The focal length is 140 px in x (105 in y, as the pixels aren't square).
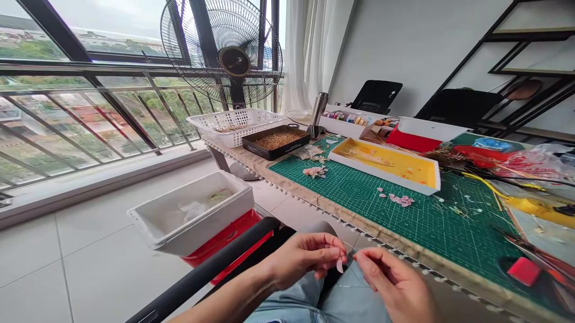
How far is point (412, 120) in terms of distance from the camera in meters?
0.533

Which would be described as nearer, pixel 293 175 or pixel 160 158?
pixel 293 175

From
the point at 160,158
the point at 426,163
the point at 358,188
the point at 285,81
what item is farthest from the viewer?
the point at 285,81

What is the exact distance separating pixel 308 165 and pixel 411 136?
57.6 cm

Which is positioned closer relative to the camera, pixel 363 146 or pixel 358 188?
pixel 358 188

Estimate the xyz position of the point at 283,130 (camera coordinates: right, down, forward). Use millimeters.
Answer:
(-40, -187, 623)

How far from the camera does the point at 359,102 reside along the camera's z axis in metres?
1.958

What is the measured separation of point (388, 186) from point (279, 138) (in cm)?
42.3

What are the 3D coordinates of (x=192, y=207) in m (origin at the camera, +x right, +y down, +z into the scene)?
(-0.320, 0.192, 0.452)

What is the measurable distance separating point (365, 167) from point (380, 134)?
0.422 m

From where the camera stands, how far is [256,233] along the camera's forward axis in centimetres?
39.2

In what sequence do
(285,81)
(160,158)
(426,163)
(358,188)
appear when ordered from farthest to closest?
(285,81), (160,158), (426,163), (358,188)

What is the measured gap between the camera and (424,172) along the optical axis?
0.492 m

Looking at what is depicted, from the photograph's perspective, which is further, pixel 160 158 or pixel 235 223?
pixel 160 158

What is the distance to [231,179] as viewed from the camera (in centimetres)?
54.4

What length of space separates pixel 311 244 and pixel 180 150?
69.35 inches

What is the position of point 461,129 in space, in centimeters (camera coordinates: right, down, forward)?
(58.2, -14.7, 48.6)

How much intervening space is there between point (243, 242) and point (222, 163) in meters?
0.553

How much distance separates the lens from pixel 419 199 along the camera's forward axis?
0.388m

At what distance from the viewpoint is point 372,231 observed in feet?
1.041

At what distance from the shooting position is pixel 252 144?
0.510 m

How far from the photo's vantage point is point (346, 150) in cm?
57.4

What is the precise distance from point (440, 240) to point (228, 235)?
615 millimetres
